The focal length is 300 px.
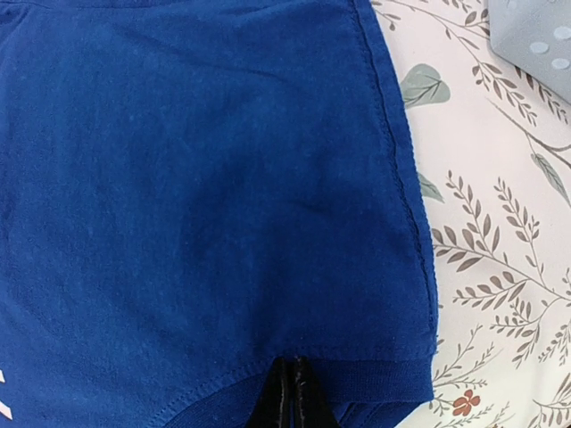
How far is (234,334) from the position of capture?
0.308 ft

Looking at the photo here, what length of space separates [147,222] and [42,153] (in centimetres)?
5.7

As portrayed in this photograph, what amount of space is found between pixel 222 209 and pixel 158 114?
0.133 feet

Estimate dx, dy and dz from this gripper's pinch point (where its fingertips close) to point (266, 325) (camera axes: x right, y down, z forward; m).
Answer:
(-0.008, -0.015, 0.001)

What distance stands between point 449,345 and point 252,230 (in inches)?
3.42

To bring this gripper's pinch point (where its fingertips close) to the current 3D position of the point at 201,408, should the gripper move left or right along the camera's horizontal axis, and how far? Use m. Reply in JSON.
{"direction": "left", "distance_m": 0.032}

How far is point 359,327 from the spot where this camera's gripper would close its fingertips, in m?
0.03

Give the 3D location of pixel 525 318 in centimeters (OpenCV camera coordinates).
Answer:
(10.7, 4.8, 10.2)

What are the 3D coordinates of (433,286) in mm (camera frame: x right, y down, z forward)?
(51, 26, 96)

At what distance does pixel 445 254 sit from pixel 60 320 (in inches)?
5.79

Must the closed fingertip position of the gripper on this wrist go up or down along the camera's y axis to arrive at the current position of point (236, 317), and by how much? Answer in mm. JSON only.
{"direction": "up", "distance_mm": 18}

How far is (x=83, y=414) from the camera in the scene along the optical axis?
0.08 metres

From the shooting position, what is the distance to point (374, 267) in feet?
0.31

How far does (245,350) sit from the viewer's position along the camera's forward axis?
9.4cm

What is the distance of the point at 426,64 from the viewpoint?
0.10 metres

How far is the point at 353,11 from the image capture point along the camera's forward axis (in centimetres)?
10.1

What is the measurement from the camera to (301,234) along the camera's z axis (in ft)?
0.32

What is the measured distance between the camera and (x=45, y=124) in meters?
0.09

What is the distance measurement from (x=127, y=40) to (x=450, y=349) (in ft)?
0.58

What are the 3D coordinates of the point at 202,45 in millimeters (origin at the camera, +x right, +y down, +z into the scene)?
(-31, -61, 97)

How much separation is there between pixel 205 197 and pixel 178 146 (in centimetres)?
2.0

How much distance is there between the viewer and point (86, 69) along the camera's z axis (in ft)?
0.31
